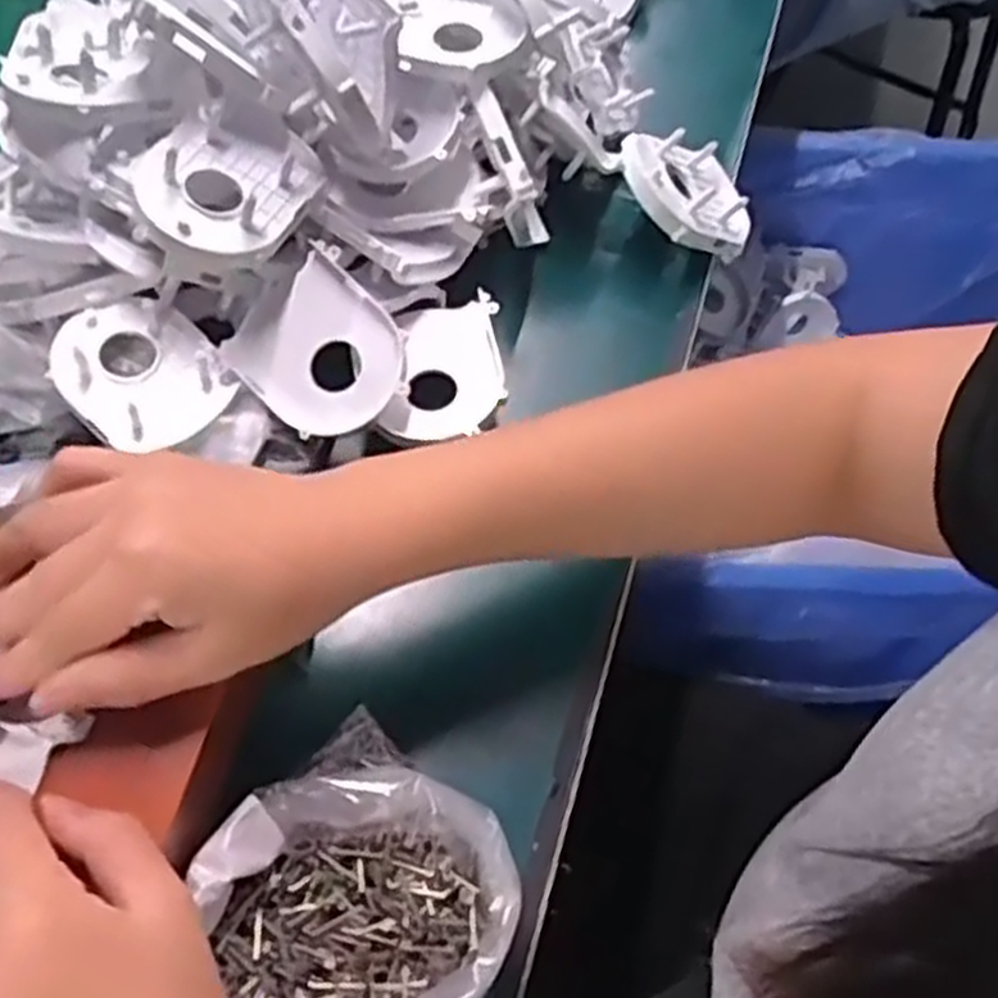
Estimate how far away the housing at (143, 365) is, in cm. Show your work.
Edge pixels: (86, 309), (189, 440)
Actual size ≈ 7.5 cm
Apparent size = √((189 − 86)² + (440 − 309)²) = 167 px
Focal length ≈ 990 px
Distance = focal length × actual size / apparent size = 990 × 7.5 / 167 = 44.5 cm
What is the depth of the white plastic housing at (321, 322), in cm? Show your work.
Edge pixels: (262, 292), (381, 411)
Actual size ≈ 7.7 cm
Apparent size = √((381 − 262)² + (411 − 292)²) = 168 px
Distance = focal length × actual size / apparent size = 990 × 7.7 / 168 = 45.4 cm
